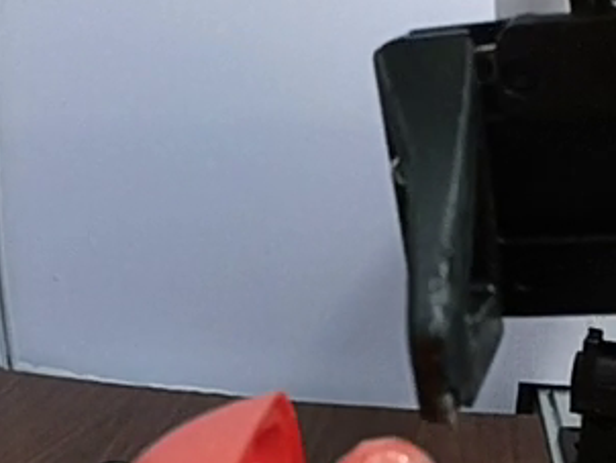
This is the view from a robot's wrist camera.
Query: closer to camera: the point at 451,288 or the point at 237,288?
Result: the point at 451,288
Query: Is the point at 247,86 or is the point at 608,272 the farther one from the camera?
Result: the point at 247,86
Query: what is distance of the point at 76,333 to the camera
Round it.
Result: 88 cm
Query: What's the depth of the point at 531,429 in this frame? Round it.
Result: 67 cm
Query: Depth reading at the point at 74,160? Round it.
Result: 84 cm
